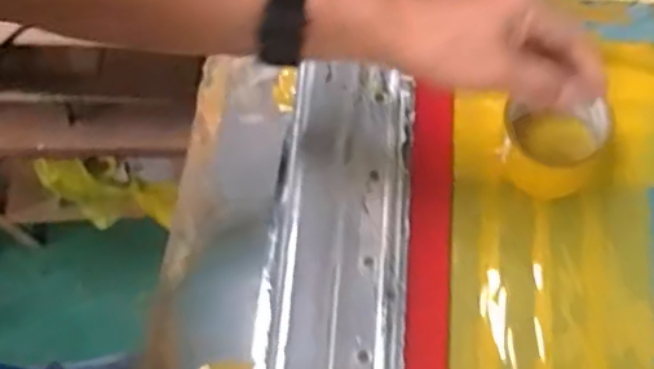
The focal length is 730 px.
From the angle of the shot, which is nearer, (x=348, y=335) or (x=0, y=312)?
(x=348, y=335)

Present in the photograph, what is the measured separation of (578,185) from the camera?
577mm

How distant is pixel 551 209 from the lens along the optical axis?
0.567 m

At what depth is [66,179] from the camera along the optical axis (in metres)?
1.397

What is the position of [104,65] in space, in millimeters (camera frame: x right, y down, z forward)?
(-303, -164, 1095)

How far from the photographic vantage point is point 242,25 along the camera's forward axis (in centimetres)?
42.8

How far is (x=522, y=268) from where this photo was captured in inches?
22.25

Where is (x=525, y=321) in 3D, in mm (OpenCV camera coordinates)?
(153, 106, 547)

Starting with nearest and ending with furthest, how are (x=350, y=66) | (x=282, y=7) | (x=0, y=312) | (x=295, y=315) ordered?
(x=282, y=7) < (x=295, y=315) < (x=350, y=66) < (x=0, y=312)

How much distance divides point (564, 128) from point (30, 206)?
44.07 inches

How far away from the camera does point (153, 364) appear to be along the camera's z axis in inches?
22.80

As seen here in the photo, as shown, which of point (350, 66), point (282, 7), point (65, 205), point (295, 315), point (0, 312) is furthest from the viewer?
point (0, 312)

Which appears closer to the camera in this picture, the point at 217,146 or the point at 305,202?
the point at 305,202

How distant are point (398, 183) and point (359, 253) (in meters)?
0.069

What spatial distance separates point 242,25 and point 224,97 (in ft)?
0.788

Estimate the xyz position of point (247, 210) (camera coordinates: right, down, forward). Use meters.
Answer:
(-0.063, 0.022, 0.624)

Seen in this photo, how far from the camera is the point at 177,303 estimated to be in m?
0.596

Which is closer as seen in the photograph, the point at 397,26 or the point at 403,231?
the point at 397,26

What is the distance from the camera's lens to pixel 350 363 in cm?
51.5

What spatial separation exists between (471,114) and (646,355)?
23.9cm

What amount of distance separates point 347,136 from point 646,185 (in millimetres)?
253

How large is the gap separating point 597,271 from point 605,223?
0.134ft

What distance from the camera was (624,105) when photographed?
1.978 ft
